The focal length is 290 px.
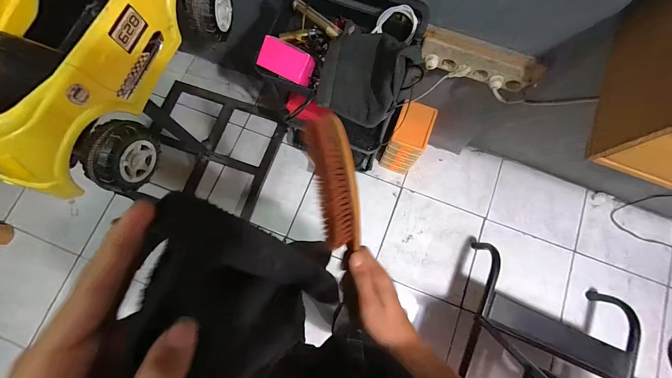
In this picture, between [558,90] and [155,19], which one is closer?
[155,19]

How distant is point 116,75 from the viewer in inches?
22.38

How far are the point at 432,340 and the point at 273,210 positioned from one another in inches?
33.69

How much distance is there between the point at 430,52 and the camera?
2.514 ft

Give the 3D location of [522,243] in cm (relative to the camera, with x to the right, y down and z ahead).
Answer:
(81.0, 23.7, 125.9)

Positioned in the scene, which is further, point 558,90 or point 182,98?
point 182,98

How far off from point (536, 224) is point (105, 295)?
4.897ft

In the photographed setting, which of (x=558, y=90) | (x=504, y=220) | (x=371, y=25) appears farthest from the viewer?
(x=504, y=220)

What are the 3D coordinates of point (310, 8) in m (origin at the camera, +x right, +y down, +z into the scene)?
(-0.064, -0.458, 0.734)

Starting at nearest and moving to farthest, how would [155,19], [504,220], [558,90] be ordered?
[155,19] → [558,90] → [504,220]

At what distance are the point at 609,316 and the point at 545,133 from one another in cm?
72.0

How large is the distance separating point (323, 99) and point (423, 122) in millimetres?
487

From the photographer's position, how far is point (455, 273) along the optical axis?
1231mm

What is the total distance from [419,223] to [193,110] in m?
1.162

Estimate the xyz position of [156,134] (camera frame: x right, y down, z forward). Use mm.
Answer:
(-804, -242, 1295)

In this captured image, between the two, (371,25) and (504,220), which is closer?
(371,25)

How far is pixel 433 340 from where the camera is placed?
117.7cm

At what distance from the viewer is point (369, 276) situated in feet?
1.101

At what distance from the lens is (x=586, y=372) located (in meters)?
1.007

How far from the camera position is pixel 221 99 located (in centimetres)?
140.0

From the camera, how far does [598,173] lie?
3.894 ft

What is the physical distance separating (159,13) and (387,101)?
1.742 ft

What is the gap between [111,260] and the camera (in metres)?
0.139
